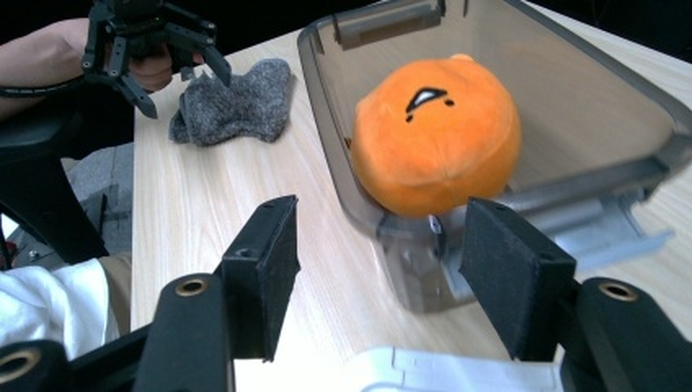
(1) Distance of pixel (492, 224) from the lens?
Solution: 8.6 centimetres
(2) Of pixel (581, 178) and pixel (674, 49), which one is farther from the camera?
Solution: pixel (674, 49)
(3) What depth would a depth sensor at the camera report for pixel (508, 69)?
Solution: 27.6 centimetres
